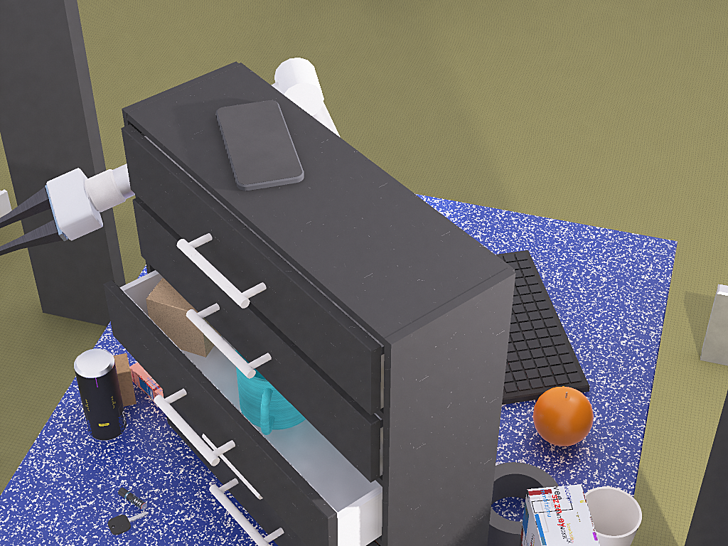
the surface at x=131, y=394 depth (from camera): 1.79 m.
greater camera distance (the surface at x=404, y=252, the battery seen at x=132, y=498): The battery seen at x=132, y=498.
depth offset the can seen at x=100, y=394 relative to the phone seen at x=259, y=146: 0.32 m.
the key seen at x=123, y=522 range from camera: 1.65 m.
